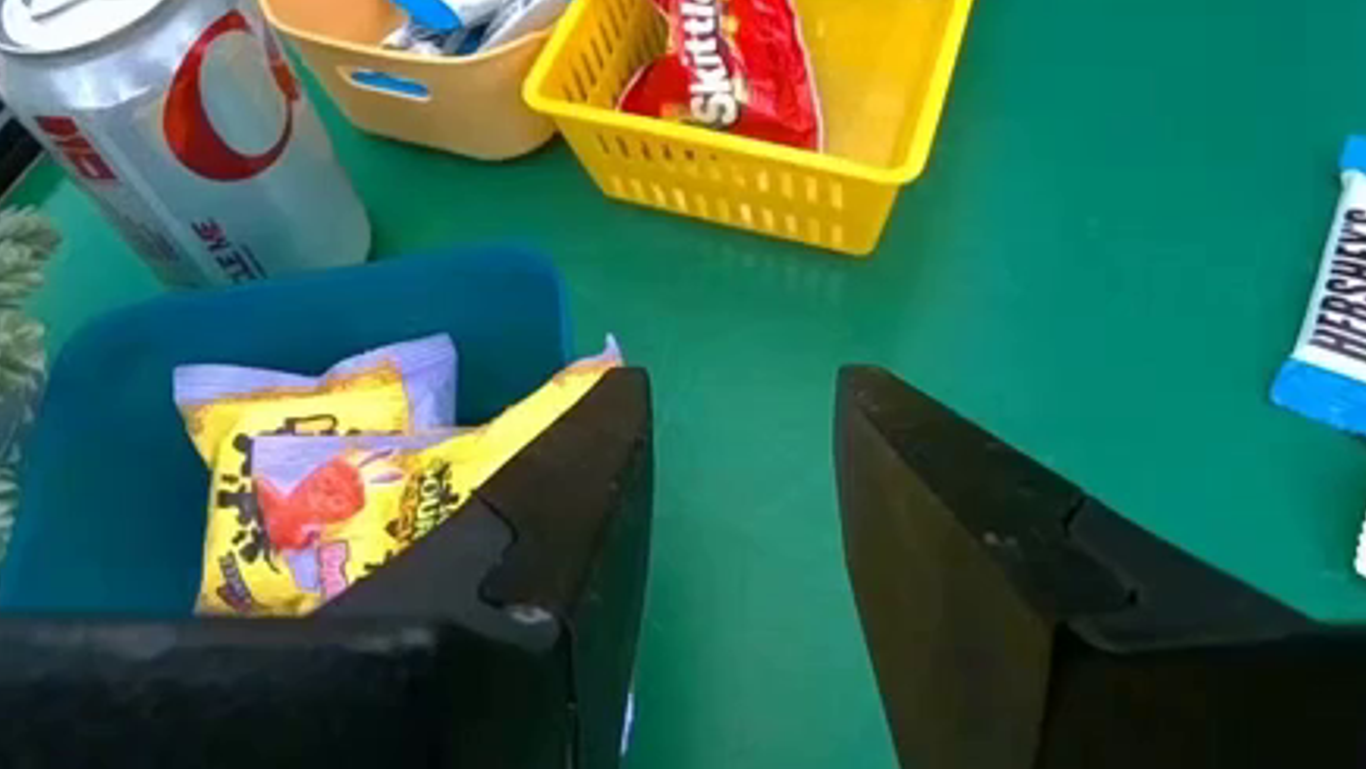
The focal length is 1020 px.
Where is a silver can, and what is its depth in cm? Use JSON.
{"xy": [146, 83], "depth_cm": 23.5}
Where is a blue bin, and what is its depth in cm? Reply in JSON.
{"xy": [111, 516], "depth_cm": 24.5}
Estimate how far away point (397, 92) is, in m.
0.322
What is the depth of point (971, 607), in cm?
6.9
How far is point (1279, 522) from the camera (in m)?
0.249
